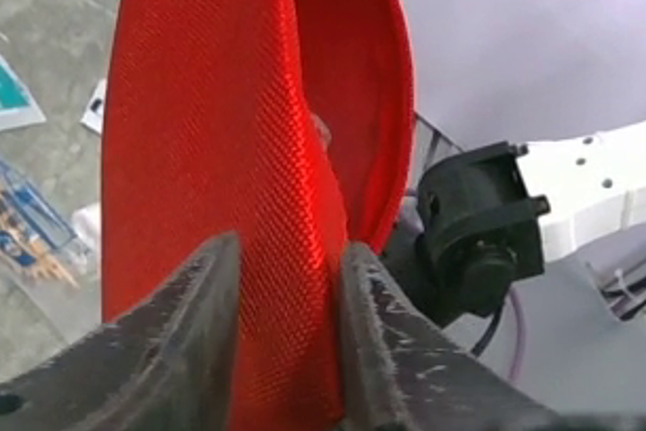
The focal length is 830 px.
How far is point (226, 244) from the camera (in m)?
0.143
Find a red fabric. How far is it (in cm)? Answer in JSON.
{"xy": [260, 26], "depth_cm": 16.2}
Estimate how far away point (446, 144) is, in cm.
84.7
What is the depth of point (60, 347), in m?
0.423
